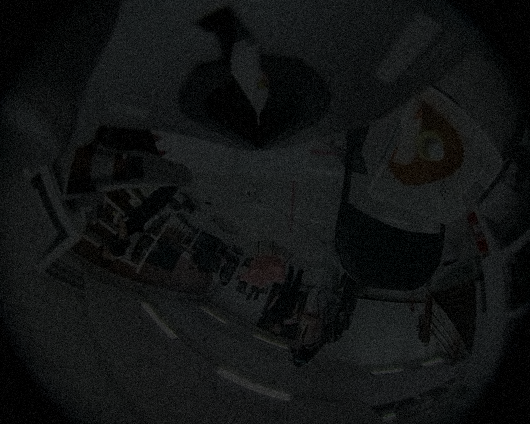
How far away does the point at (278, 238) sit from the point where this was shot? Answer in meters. 2.11
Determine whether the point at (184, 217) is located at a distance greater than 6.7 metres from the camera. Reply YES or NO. NO
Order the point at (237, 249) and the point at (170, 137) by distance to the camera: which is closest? point at (170, 137)
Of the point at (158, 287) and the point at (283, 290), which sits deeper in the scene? point at (158, 287)
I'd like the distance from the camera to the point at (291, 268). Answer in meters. 2.91
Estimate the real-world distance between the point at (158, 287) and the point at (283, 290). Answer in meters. 4.11
